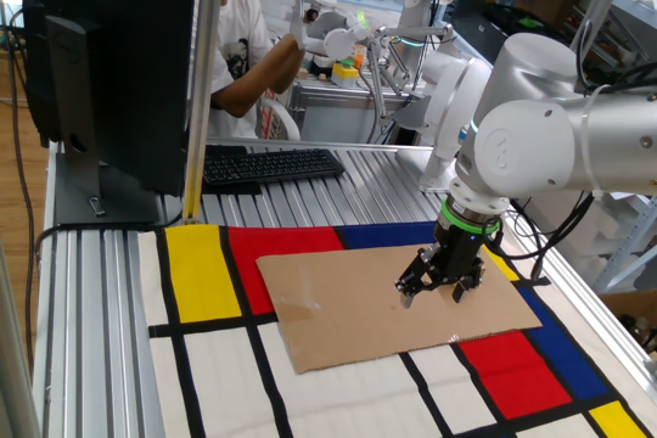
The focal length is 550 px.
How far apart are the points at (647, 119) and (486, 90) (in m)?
0.287
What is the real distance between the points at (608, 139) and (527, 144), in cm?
8.1
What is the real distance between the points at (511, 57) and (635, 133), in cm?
24.6
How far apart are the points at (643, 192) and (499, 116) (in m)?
0.153
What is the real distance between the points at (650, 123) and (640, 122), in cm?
0.8
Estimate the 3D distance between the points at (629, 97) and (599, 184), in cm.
7.8
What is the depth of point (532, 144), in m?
0.521
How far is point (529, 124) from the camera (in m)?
0.522
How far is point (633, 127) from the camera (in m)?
0.447
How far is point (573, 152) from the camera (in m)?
0.491
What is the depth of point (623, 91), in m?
0.475
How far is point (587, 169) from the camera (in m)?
0.488
